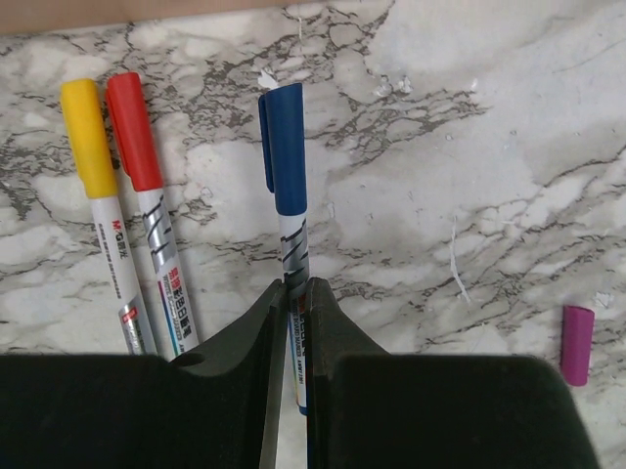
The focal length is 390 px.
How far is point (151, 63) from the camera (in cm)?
14.3
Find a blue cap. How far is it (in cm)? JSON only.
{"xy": [281, 107], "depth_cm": 11.5}
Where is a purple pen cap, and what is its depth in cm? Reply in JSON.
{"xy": [579, 318], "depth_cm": 18.1}
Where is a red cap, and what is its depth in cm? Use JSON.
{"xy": [124, 97], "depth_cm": 13.5}
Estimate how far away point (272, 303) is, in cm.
11.5
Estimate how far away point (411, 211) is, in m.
0.17
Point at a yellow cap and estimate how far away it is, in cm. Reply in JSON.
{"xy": [79, 95], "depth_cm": 13.3}
